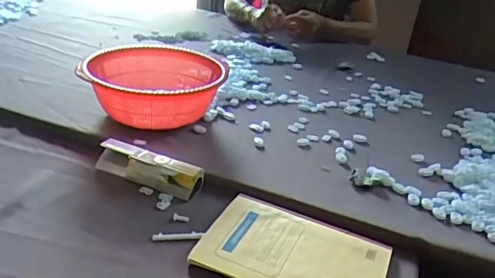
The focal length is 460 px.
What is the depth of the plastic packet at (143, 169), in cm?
64.4
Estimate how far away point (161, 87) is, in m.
0.722
